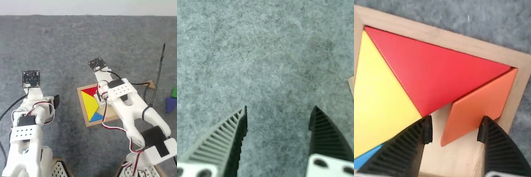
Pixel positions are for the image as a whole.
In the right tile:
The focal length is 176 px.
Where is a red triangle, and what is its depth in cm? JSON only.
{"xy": [435, 74], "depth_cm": 11.5}
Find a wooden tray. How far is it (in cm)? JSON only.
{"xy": [435, 36], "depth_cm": 11.0}
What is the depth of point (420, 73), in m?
0.115
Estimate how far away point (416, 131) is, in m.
0.108
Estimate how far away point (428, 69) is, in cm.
11.4
